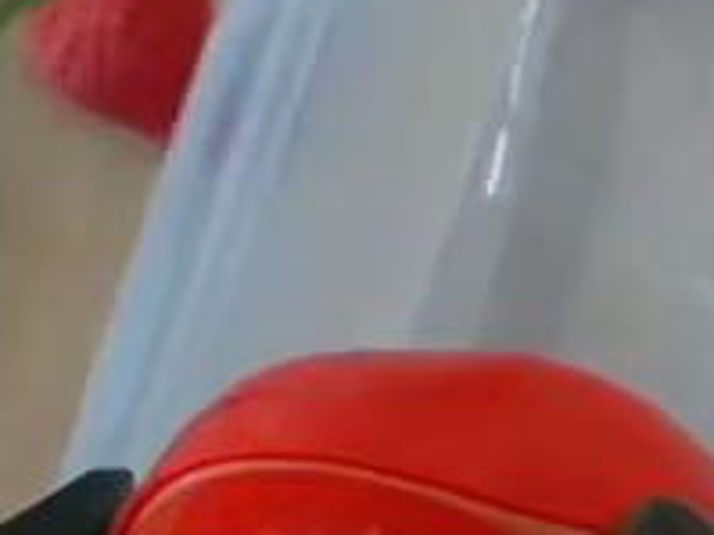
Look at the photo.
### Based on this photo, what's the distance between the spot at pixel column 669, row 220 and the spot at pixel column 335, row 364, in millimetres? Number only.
116

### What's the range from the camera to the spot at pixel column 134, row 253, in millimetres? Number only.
203

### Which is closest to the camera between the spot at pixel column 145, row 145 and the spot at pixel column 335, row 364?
spot at pixel column 335, row 364

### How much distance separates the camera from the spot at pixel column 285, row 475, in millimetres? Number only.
78

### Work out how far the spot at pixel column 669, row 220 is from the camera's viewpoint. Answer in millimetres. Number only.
193

